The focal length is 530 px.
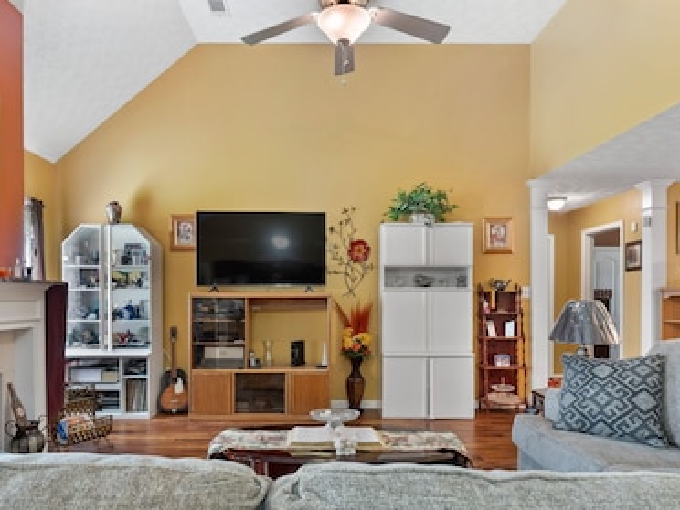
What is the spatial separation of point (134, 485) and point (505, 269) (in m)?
4.96

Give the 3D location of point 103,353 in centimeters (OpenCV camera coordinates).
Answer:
(-211, 89, 461)

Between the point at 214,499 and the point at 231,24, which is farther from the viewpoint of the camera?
the point at 231,24

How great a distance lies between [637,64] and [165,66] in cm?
392

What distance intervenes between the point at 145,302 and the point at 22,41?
7.54ft

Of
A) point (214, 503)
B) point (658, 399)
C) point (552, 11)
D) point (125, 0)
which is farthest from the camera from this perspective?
point (552, 11)

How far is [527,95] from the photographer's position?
5.38 meters

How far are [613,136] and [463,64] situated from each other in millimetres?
2020

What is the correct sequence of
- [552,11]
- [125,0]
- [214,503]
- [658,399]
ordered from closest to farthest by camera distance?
[214,503]
[658,399]
[125,0]
[552,11]

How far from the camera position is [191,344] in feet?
15.7

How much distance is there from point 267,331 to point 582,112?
3.27m

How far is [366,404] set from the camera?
504cm

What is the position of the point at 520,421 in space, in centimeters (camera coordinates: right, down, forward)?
(96, 90, 283)

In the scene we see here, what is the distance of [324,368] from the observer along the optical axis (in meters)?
4.85

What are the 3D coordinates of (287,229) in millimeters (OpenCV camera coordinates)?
(-503, -225, 5094)

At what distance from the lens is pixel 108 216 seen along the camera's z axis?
16.2 ft

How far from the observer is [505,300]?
524cm

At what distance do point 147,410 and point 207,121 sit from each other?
2786 millimetres

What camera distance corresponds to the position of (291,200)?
5228mm

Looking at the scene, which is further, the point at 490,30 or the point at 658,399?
the point at 490,30

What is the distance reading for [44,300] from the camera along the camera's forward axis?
341cm

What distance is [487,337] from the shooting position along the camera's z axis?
16.8 ft
